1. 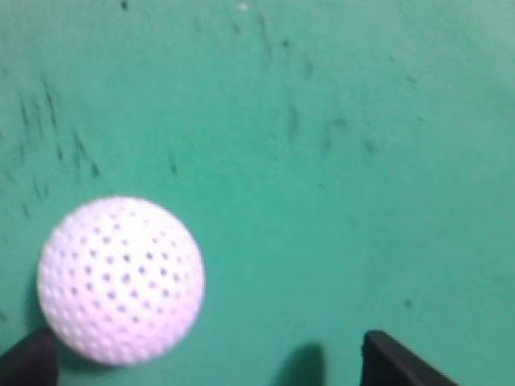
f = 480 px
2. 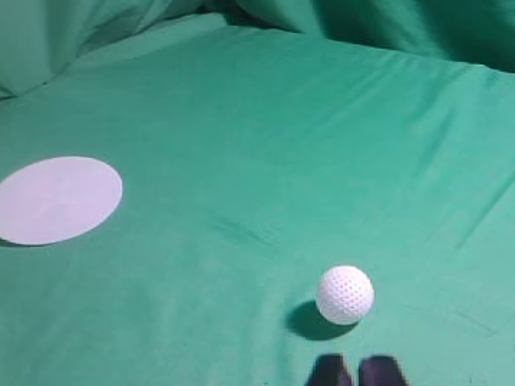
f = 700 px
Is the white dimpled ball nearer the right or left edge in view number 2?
right

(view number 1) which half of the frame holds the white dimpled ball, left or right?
left

